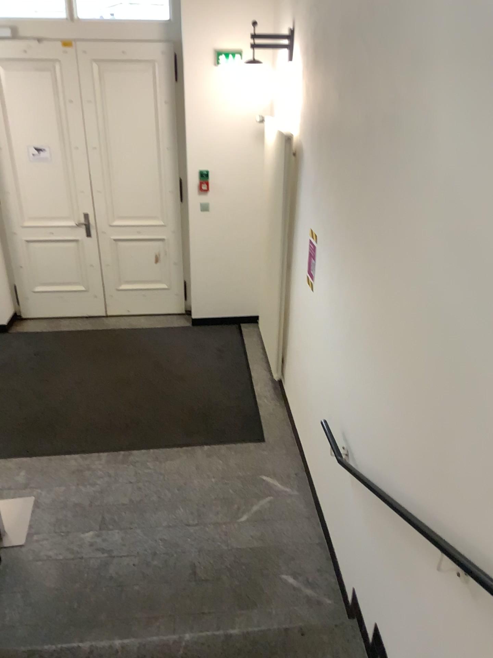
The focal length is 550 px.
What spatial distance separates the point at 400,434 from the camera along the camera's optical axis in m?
2.12

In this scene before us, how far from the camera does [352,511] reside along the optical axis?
2887 mm

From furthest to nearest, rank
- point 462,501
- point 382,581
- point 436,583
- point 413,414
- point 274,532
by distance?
point 274,532 → point 382,581 → point 413,414 → point 436,583 → point 462,501

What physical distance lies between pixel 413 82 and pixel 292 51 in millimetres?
2576

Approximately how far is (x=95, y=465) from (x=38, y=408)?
934mm

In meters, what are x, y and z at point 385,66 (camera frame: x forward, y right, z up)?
(2.17, 0.56, 1.01)

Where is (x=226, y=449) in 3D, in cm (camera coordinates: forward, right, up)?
(410, -15, -96)

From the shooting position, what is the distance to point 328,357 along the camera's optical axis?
10.7 feet

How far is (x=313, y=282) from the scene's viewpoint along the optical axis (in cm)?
356

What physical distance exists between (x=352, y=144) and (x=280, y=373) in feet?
8.44

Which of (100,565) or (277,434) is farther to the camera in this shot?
(277,434)

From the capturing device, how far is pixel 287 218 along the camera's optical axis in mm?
4188

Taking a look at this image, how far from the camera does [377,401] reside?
240 cm

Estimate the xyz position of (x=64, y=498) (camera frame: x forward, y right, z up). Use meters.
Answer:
(3.63, -1.21, -1.18)

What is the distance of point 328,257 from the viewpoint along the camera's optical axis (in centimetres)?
318

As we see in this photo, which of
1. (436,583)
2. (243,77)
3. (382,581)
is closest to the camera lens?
(436,583)

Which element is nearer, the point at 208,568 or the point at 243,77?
the point at 208,568

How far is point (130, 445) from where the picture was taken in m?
4.14

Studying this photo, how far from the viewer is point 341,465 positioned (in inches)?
119

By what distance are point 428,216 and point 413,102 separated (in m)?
0.43

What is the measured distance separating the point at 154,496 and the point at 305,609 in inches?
49.8

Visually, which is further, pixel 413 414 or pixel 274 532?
pixel 274 532

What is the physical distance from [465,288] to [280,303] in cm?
300
